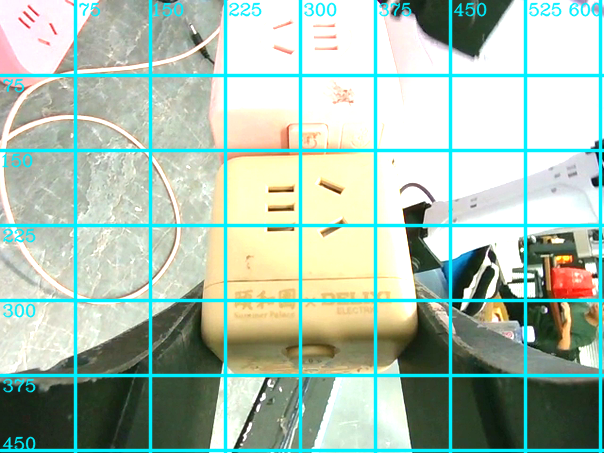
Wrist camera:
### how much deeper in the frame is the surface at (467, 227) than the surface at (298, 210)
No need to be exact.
355 millimetres

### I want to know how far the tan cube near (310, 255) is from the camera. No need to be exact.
107 millimetres

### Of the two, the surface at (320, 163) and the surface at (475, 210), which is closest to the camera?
the surface at (320, 163)

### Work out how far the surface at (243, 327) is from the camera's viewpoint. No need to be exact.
99 millimetres

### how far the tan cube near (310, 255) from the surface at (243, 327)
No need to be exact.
25 millimetres

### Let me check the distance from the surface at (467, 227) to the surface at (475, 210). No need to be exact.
21 millimetres

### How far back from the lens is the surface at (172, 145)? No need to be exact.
390 millimetres

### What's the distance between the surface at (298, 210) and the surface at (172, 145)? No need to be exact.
311 millimetres

